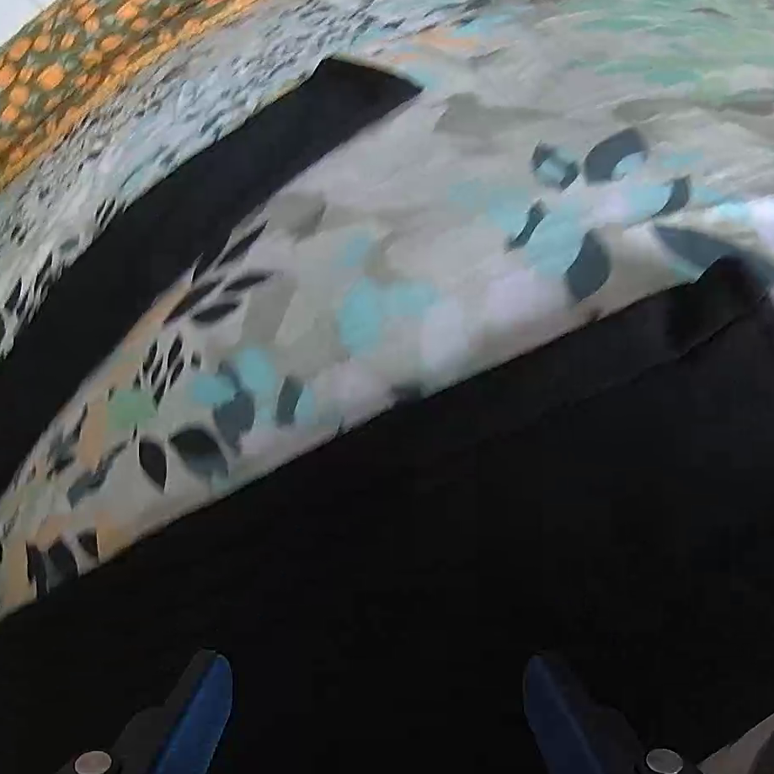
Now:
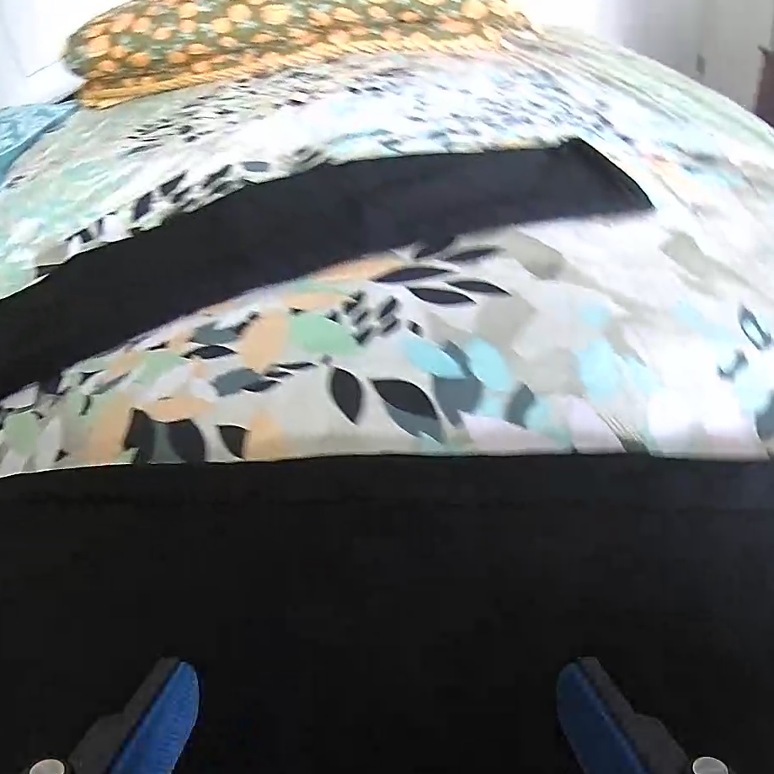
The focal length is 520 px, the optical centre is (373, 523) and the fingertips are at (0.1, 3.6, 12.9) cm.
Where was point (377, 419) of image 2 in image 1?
[178, 477]
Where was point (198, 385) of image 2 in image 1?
[59, 501]
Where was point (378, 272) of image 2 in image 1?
[167, 312]
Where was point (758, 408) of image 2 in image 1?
[567, 265]
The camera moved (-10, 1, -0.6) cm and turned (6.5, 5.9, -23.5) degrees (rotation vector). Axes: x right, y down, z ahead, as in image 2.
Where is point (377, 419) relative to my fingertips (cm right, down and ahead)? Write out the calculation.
Match in image 1: (178, 477)
Lens distortion: small
Without the rotation = (178, 477) rotated by (-6.5, -5.9, 23.5) degrees = (143, 447)
Parallax in x = 143 - 377 = -234 px
Pixels from centre = 143 - 373 = -230 px
Depth = (focal length × move right - pixels from centre × move ahead) / parallax = (520 × (-10) - (-230) × (-0.6)) / (-234) = (-5200 - 138) / (-234) = -5338 / (-234) = 22.8 cm
Right of the camera = (x - centre x) × depth / focal length = (377 - 373) × 22.8 / 520 = 0.2 cm
Down from the camera = (y - centre y) × depth / focal length = (419 - 523) × 22.8 / 520 = -4.6 cm
From the fingertips = (right, down, depth) - fingertips = (0.2, -4.6, 22.8) - (0.1, 3.6, 12.9) = (0.1, -8.2, 9.9) cm
Would closing now pinch that exact spot? no
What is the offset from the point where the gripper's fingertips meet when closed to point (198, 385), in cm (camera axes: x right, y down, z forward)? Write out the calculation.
Match in image 1: (59, 501)
Lens distortion: too large to triangulate
Estimated depth ≈ 24.8 cm
Right of the camera ≈ -9.0 cm
Down from the camera ≈ -7.1 cm
From the fingertips = (right, down, depth) - fingertips = (-9.0, -7.1, 24.8) - (0.1, 3.6, 12.9) = (-9.1, -10.7, 11.9) cm
Would closing now pinch that exact spot? no
